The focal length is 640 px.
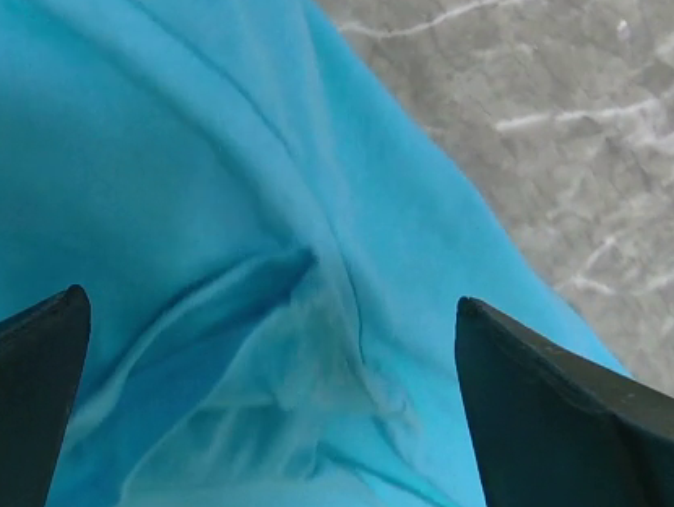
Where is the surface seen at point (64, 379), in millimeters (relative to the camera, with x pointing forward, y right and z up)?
(132, -58, -27)

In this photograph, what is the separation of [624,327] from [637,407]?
235 millimetres

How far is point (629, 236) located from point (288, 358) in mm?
171

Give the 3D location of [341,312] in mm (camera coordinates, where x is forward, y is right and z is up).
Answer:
(200, 1, -18)

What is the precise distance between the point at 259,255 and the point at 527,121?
0.119 metres

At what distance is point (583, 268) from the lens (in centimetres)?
27.7

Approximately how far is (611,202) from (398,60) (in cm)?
12.3

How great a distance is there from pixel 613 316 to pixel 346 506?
0.482ft

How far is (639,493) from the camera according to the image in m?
0.072

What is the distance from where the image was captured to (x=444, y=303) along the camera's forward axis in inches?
9.21

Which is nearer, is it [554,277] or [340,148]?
[340,148]

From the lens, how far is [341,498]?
24.9cm

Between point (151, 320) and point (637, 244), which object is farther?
point (637, 244)

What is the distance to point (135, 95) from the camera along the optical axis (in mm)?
154

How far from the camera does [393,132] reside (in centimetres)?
20.5

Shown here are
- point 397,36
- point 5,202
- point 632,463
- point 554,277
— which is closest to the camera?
point 632,463

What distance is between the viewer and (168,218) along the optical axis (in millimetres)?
170

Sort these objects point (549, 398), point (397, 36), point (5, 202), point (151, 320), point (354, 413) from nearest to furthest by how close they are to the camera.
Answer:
1. point (549, 398)
2. point (5, 202)
3. point (151, 320)
4. point (397, 36)
5. point (354, 413)

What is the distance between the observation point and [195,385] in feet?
0.611

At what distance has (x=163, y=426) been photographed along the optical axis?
0.615 ft

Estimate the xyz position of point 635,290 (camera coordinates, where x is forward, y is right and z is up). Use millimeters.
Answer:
(298, 136, -16)

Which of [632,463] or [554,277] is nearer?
[632,463]

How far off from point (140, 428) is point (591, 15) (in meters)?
0.213
